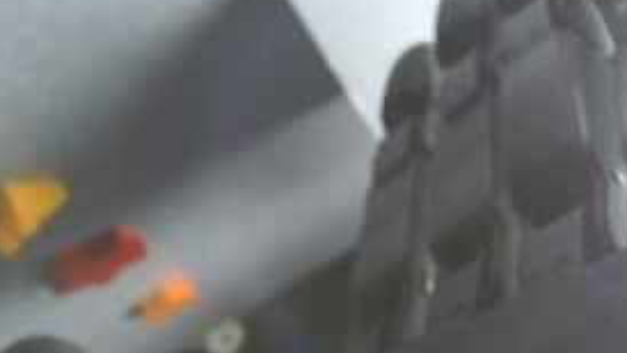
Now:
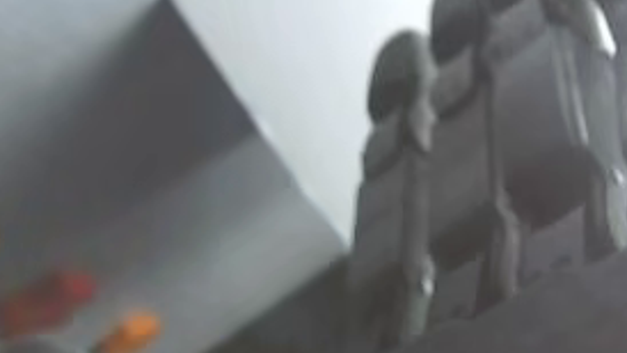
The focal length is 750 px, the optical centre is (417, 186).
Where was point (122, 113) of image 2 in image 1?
[204, 77]
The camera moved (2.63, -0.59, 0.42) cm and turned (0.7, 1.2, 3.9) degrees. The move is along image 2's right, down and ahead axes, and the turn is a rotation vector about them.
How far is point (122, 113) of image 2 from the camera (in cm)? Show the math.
Match in image 1: (204, 77)
Lens distortion: small
Corrected for the turn = (204, 77) rotated by (-0.7, -1.2, -3.9) degrees = (181, 101)
Disparity in x = 181 - 122 = 59 px
Pixels from centre = 181 - 417 = -236 px
Depth = (focal length · move right - pixels from centre · move ahead) / disparity = (750 · 2.63 - (-236) · 0.42) / 59 = (1972.5 - (-99.12)) / 59 = 2071.62 / 59 = 35.1 cm
